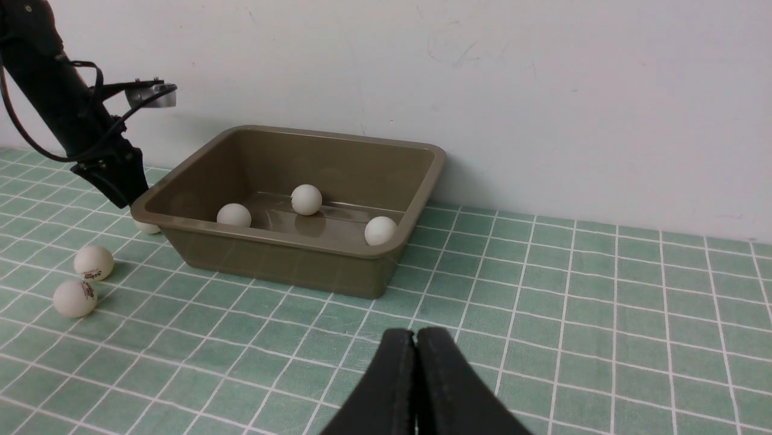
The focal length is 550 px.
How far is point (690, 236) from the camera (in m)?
0.660
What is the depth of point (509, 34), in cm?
59.4
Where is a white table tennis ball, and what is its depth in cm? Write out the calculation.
Pixel: (73, 295)
Edge pixels: (74, 280), (74, 317)
Span in pixels = 317 - 280 = 37 px
Real span ~ 3.9 cm
Depth = focal length * real span / span in pixels = 550 * 3.9 / 37 = 58.0 cm
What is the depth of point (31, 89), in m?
0.546
